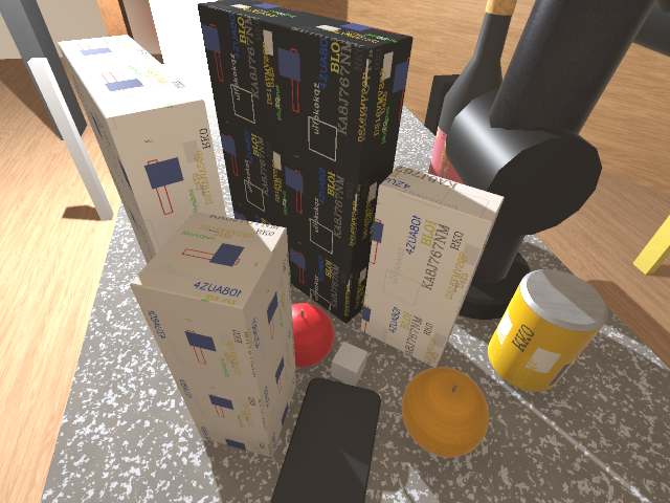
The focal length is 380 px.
The can at (x=545, y=329) — depth (cm)?
33.3 cm.
How far off is the surface at (x=531, y=86) from whoever took this picture (cm)?
32.0 cm.
How far away does the box at (x=424, y=259) sit from the point where this was shot (cm)?
33.1 cm.
How far is the surface at (x=596, y=364) from me, looking through this camera (cm)?
42.0 cm.
Give me the depth of the surface at (x=245, y=466). In cm, please.
33.1 cm.
what's the real distance the can at (x=545, y=329) to the block at (x=349, y=364)
In cm, please.
18.1 cm.
How far apart, point to point, are the box at (x=424, y=259) and the surface at (x=531, y=86) (cm)?
16.9 cm.
How far back from the lens is the block at (x=349, y=364) (cm)?
37.9 cm.
